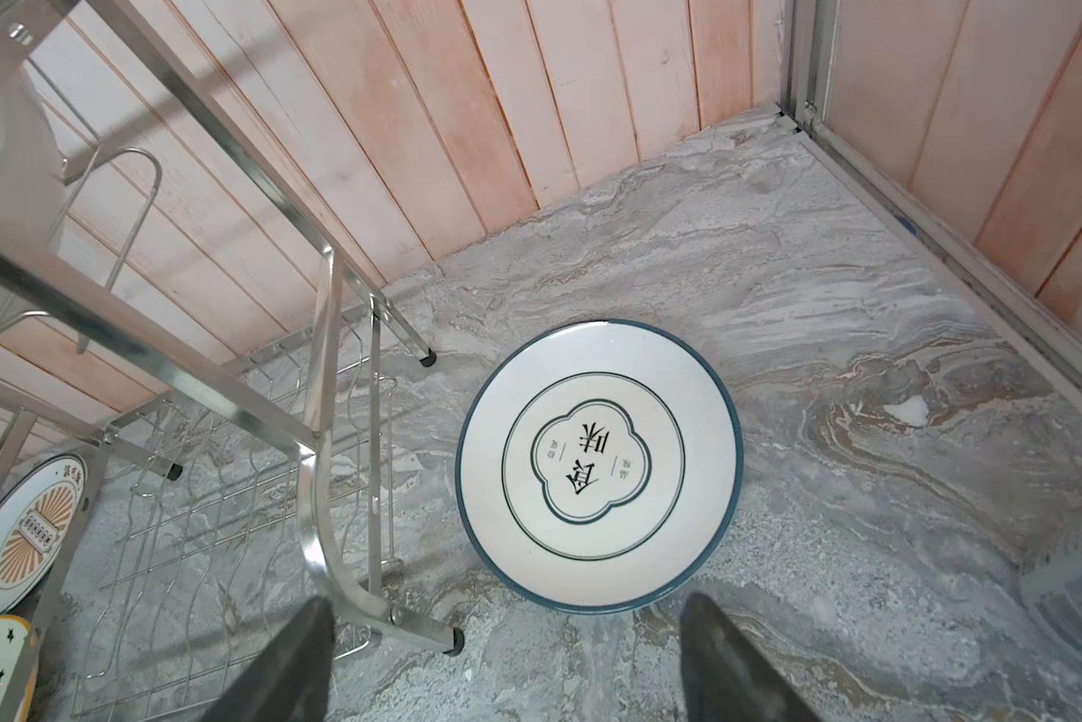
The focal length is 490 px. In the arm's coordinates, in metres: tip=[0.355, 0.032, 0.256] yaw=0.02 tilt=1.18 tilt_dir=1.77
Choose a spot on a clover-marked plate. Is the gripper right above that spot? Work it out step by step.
Clover-marked plate: pixel (600, 462)
Spot straight below the gripper: (670, 710)
Offset right in the picture: about -0.019 m
Offset up in the picture: about 0.138 m
Picture right, in the arm's axes = (cos(yaw), sin(yaw)) = (cos(0.02), sin(0.02)) = (1.000, 0.020)
Picture up, in the arm's axes = (-sin(yaw), cos(yaw)) = (-0.020, 1.000)
Move = offset right * picture right + offset up * picture up = -0.019 * (1.000, 0.020) + 0.138 * (-0.020, 1.000) = (-0.022, 0.138) m
Target = tip + move = (0.355, 0.032) + (-0.022, 0.138) = (0.333, 0.170) m
Distance to move = sqrt((-0.022)^2 + 0.138^2) = 0.140 m
Lined up (within 0.02 m)? 0.140 >= 0.02, so no
